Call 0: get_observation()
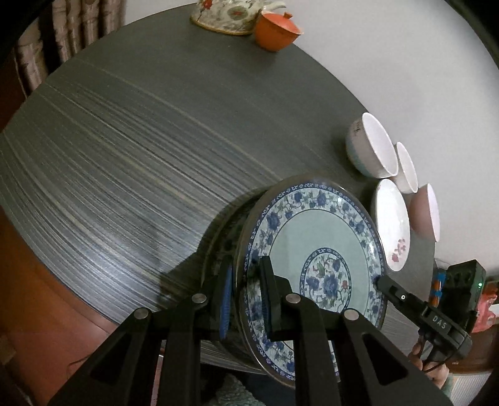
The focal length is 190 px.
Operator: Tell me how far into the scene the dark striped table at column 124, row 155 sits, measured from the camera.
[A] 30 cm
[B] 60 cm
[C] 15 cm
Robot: C
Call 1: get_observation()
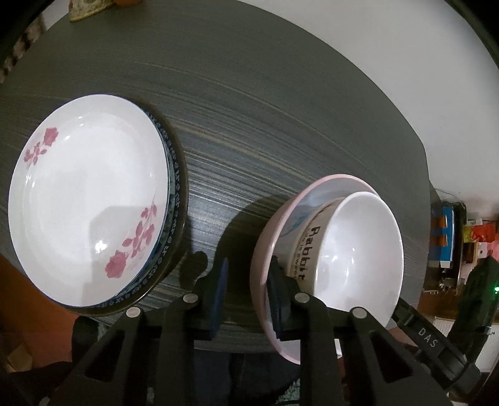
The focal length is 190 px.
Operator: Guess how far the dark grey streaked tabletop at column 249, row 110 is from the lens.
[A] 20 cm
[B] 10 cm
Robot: A
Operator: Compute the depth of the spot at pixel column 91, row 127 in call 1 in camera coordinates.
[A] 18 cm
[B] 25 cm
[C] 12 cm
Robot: C
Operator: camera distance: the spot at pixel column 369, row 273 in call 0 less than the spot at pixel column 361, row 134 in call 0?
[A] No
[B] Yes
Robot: B
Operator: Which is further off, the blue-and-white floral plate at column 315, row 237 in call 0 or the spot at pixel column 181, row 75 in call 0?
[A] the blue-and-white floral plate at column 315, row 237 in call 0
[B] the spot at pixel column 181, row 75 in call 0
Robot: B
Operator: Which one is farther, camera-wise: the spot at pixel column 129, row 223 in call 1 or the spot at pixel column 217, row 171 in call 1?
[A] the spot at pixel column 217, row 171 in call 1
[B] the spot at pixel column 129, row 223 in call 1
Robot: A
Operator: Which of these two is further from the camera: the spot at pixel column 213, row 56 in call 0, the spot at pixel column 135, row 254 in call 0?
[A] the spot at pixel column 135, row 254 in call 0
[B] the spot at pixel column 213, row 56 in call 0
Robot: B
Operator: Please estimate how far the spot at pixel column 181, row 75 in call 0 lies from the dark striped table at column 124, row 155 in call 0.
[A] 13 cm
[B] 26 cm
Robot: A
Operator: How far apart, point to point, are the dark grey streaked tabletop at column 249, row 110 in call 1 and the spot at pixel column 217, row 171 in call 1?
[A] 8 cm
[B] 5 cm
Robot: A
